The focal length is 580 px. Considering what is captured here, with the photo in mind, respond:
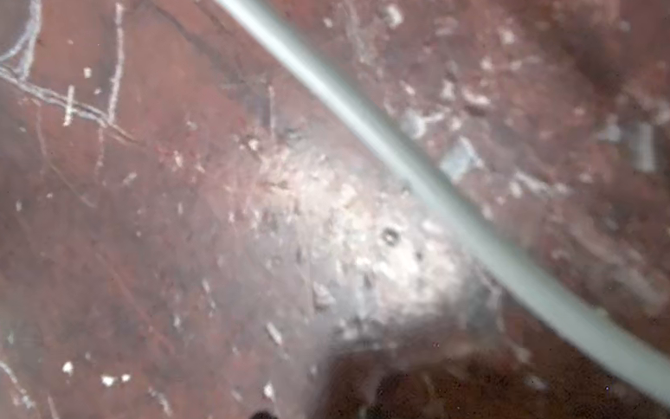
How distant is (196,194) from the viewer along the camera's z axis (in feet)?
0.37

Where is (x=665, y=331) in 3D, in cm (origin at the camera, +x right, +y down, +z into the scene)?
(4.1, 1.3, 7.8)

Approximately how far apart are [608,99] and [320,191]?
0.150 feet

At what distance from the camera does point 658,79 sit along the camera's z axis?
0.07 meters

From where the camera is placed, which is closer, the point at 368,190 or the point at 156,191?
the point at 368,190

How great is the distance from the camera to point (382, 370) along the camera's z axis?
101 mm

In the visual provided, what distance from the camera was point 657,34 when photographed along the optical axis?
0.227 feet

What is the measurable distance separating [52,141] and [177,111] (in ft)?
0.14

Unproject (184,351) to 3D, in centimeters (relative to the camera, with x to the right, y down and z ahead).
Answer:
(-3.1, 2.6, 12.5)

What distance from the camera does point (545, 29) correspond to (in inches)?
2.95

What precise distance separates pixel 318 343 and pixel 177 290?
0.03m

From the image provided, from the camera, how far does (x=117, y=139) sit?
0.401 feet

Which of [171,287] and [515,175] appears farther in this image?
[171,287]

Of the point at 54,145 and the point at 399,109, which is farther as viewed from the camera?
the point at 54,145

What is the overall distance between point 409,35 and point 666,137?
0.116ft

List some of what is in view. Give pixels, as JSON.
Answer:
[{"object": "pale cable", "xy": [307, 68]}]

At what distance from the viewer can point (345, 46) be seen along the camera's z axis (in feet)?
0.29

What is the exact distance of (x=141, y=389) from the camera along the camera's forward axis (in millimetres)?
135
